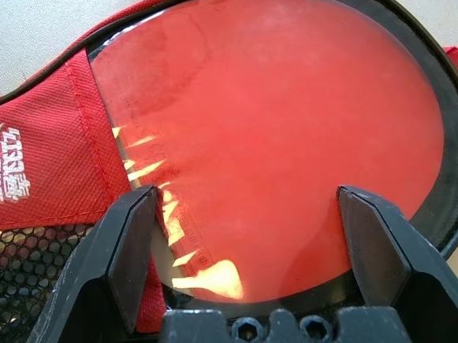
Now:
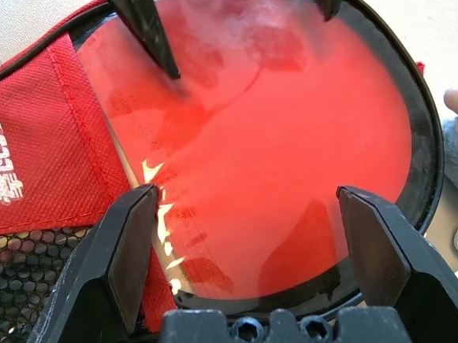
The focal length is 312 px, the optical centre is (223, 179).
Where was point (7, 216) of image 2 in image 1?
[14, 213]
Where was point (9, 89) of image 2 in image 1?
[29, 100]
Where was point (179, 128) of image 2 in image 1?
[182, 131]
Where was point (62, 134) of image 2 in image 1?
[69, 138]
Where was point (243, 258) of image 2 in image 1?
[243, 262]
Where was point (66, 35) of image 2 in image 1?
[83, 51]
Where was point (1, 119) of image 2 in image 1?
[20, 127]
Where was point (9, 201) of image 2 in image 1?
[17, 198]
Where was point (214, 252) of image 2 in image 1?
[212, 255]
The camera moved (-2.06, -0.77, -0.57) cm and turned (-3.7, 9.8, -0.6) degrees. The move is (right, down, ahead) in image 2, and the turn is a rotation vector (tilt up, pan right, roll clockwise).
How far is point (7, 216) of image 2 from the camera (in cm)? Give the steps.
Same point in image 1: (14, 213)
Lens distortion: small
Corrected for the turn = (14, 213) rotated by (3.7, -9.8, 0.6) degrees = (-73, 193)
Disparity in x = -73 - 7 = -80 px
Pixels from centre = -73 - 223 = -296 px
Depth = (focal length · move right - pixels from centre · move ahead) / disparity = (312 · (-2.06) - (-296) · (-0.57)) / (-80) = (-642.72 - 168.72) / (-80) = -811.44 / (-80) = 10.1 cm
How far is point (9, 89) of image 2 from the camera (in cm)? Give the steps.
Same point in image 1: (29, 100)
Lens distortion: small
Corrected for the turn = (29, 100) rotated by (3.7, -9.8, 0.6) degrees = (-59, 63)
Disparity in x = -59 - 9 = -68 px
Pixels from centre = -59 - 223 = -282 px
Depth = (focal length · move right - pixels from centre · move ahead) / disparity = (312 · (-2.06) - (-282) · (-0.57)) / (-68) = (-642.72 - 160.74) / (-68) = -803.46 / (-68) = 11.8 cm
